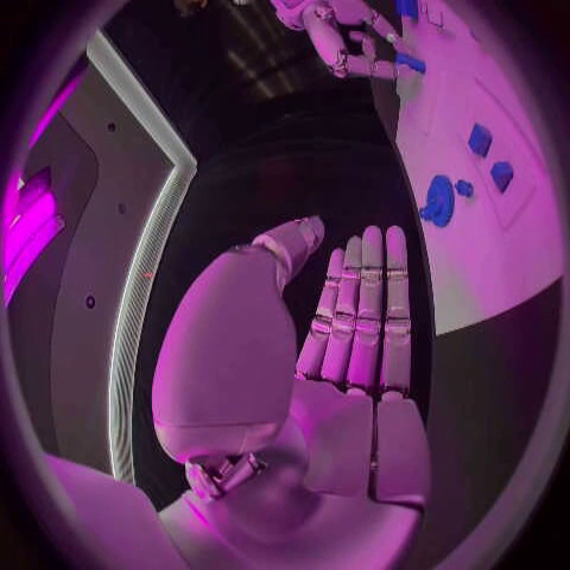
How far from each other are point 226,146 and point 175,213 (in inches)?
26.64

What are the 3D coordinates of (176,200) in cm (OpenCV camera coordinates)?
(-104.1, -64.5, 123.1)

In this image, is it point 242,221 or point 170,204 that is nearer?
point 242,221

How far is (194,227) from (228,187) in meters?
0.35

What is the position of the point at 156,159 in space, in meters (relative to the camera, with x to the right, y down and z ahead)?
(-1.251, -0.966, 1.061)

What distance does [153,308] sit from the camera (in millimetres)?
1019

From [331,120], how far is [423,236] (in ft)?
3.37

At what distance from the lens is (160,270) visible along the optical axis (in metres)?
1.10

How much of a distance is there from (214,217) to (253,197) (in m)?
0.31

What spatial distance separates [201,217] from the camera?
105.7 centimetres

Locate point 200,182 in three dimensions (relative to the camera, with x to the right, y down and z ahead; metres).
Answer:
(-0.781, -0.746, 1.220)

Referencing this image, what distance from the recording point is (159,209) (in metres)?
1.13

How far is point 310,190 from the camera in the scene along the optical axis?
77.2 centimetres

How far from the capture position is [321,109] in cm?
86.1

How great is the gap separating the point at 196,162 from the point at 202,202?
1.998 ft

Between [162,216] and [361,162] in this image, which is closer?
[361,162]

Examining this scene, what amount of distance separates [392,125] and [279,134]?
0.94m

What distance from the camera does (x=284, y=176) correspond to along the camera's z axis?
2.824 feet

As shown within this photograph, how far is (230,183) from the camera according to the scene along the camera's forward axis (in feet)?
3.37

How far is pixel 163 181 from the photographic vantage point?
115.3 cm
